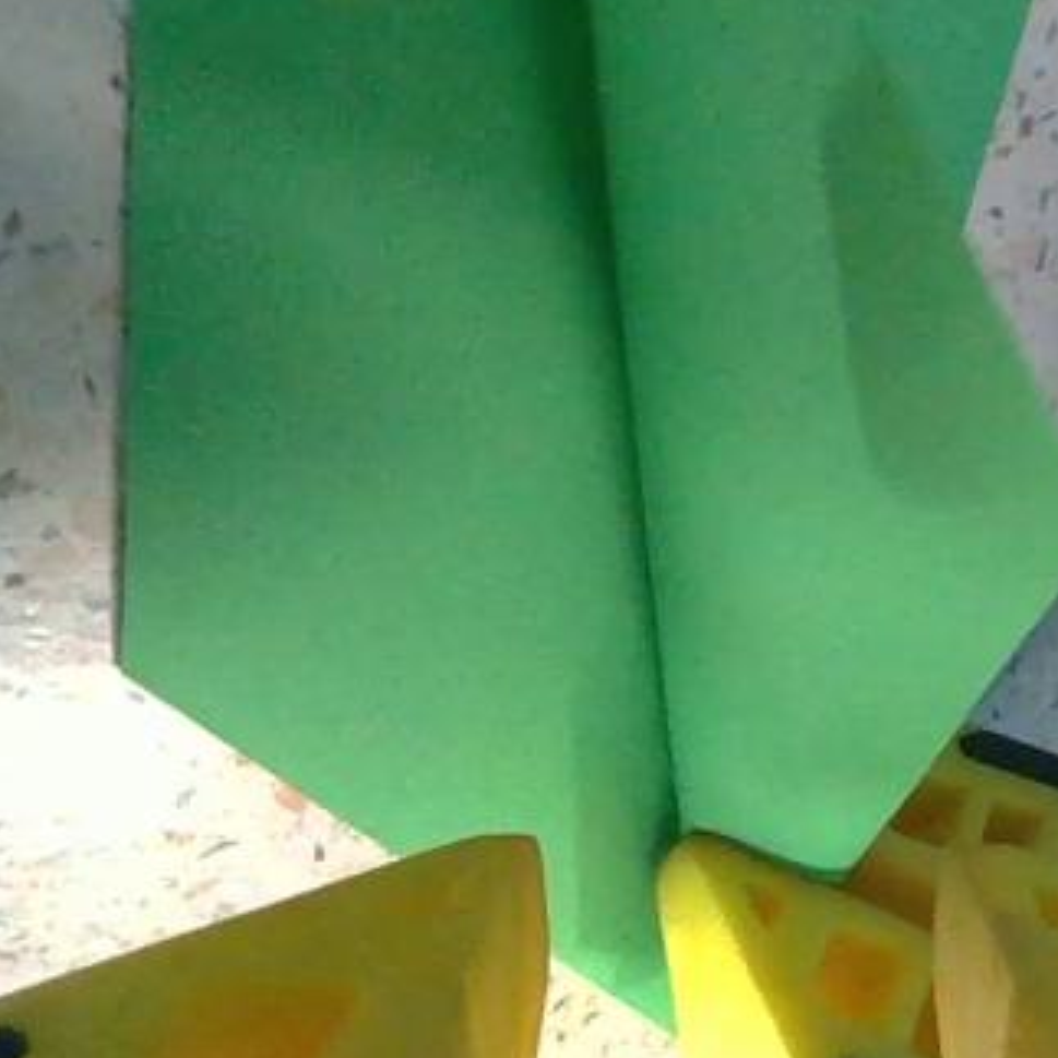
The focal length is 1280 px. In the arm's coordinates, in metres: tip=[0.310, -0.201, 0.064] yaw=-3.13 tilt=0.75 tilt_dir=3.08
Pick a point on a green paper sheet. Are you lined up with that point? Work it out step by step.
Green paper sheet: pixel (607, 489)
Where the gripper would land if it went straight down: (382, 592)
Gap right in the picture: about 0.028 m
Gap up in the picture: about 0.000 m
Picture right, in the arm's axes = (cos(yaw), sin(yaw)) = (cos(-3.13), sin(-3.13)) = (-1.000, -0.012)
Picture up, in the arm's axes = (-sin(yaw), cos(yaw)) = (0.012, -1.000)
Move = gap right * picture right + gap up * picture up = 0.028 * (-1.000, -0.012) + 0.000 * (0.012, -1.000) = (-0.028, 0.000) m
New position = tip + move = (0.310, -0.201) + (-0.028, 0.000) = (0.282, -0.201) m
Length of the move = sqrt((-0.028)^2 + 0.000^2) = 0.028 m
Lined up (within 0.02 m)? 0.028 >= 0.02, so no
